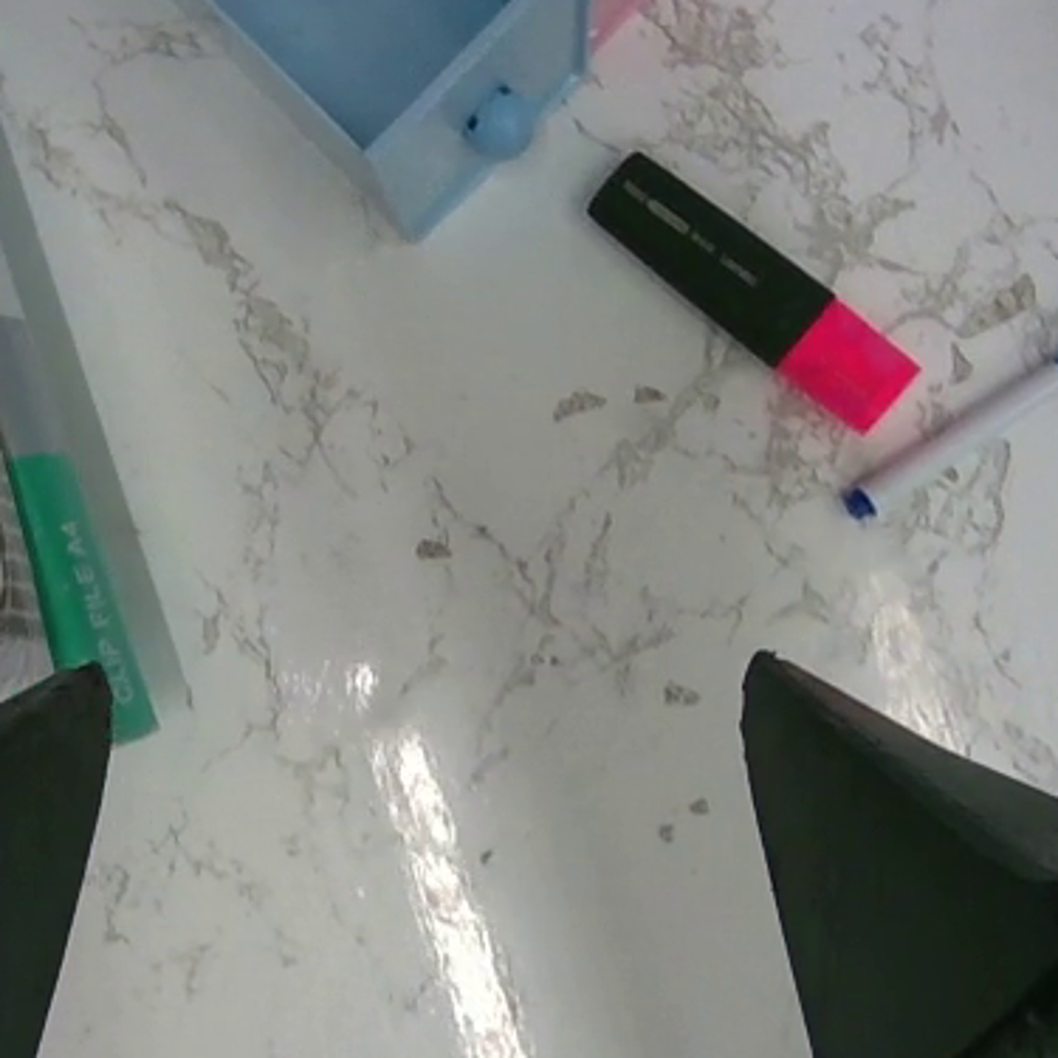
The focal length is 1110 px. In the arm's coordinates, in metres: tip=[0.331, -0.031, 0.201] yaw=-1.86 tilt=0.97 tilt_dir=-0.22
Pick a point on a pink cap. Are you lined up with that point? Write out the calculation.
Pink cap: at (847, 365)
Spot straight below the gripper: (494, 665)
Error right in the picture ~ 0.102 m
Error up in the picture ~ 0.084 m
Picture right, in the arm's axes = (cos(yaw), sin(yaw)) = (cos(-1.86), sin(-1.86)) = (-0.285, -0.958)
Picture up, in the arm's axes = (-sin(yaw), cos(yaw)) = (0.958, -0.285)
Move = error right * picture right + error up * picture up = 0.102 * (-0.285, -0.958) + 0.084 * (0.958, -0.285) = (0.051, -0.122) m
New position = tip + move = (0.331, -0.031) + (0.051, -0.122) = (0.382, -0.153) m
Length of the move = sqrt(0.051**2 + (-0.122)**2) = 0.132 m
Lined up (within 0.02 m)? 0.132 >= 0.02, so no
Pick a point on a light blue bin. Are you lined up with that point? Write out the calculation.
Light blue bin: at (402, 4)
Spot straight below the gripper: (494, 665)
Error right in the picture ~ -0.026 m
Error up in the picture ~ 0.202 m
Picture right, in the arm's axes = (cos(yaw), sin(yaw)) = (cos(-1.86), sin(-1.86)) = (-0.285, -0.958)
Picture up, in the arm's axes = (-sin(yaw), cos(yaw)) = (0.958, -0.285)
Move = error right * picture right + error up * picture up = -0.026 * (-0.285, -0.958) + 0.202 * (0.958, -0.285) = (0.201, -0.033) m
New position = tip + move = (0.331, -0.031) + (0.201, -0.033) = (0.532, -0.064) m
Length of the move = sqrt(0.201**2 + (-0.033)**2) = 0.204 m
Lined up (within 0.02 m)? 0.204 >= 0.02, so no
